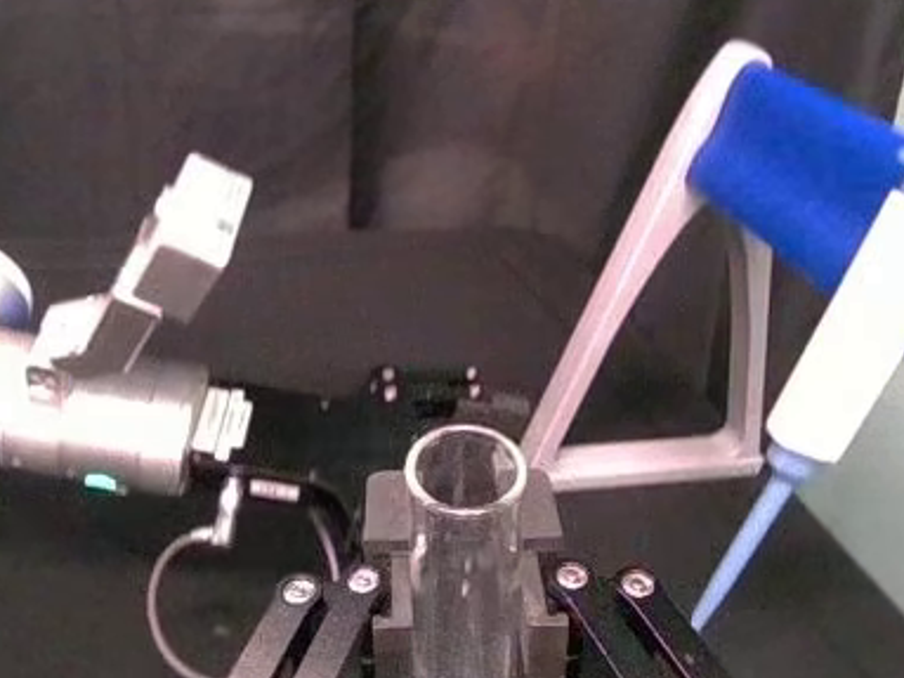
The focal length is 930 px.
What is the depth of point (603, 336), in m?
0.523
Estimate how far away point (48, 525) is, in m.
0.496
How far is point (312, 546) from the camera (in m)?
0.499
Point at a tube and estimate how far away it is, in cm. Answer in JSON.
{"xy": [466, 471], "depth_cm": 14.7}
